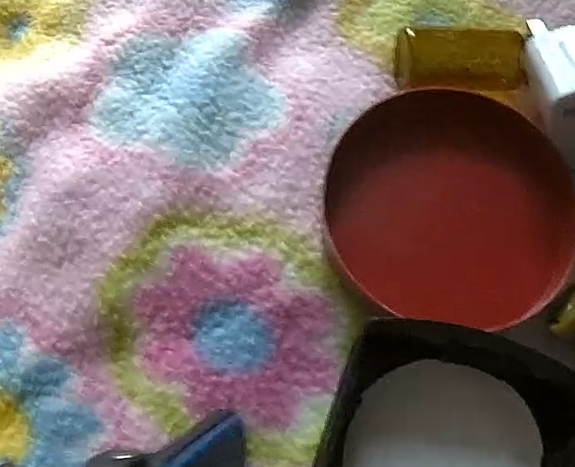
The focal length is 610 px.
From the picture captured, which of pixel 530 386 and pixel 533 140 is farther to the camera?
pixel 533 140

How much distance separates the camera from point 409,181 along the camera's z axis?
17.4 centimetres

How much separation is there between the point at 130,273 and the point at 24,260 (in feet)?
0.109

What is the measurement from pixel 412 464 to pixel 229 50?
13.6 cm

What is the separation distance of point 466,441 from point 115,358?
0.306 ft

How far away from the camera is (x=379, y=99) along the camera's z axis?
0.187m

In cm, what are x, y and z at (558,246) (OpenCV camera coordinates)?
(7.9, 0.3, 16.6)

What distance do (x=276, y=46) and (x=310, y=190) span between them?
0.179 feet

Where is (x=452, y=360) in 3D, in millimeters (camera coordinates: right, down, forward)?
(38, 30, 135)

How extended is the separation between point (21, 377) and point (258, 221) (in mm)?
80

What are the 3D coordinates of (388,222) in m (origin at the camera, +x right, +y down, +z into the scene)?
(0.028, -0.003, 0.170)

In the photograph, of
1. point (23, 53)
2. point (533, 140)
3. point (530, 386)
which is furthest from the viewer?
point (23, 53)

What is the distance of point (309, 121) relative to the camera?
18.3cm

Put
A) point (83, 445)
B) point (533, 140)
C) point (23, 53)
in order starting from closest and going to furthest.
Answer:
1. point (83, 445)
2. point (533, 140)
3. point (23, 53)

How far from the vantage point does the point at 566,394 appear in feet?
0.397

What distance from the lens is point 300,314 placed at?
162 mm

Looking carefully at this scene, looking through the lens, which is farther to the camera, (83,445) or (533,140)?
(533,140)

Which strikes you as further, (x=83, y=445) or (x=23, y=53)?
(x=23, y=53)

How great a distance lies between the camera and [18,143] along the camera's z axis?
0.178 metres

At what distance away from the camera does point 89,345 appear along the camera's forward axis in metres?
0.158

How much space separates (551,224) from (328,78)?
0.273 feet

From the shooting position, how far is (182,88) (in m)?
0.185

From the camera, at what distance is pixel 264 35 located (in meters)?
0.196
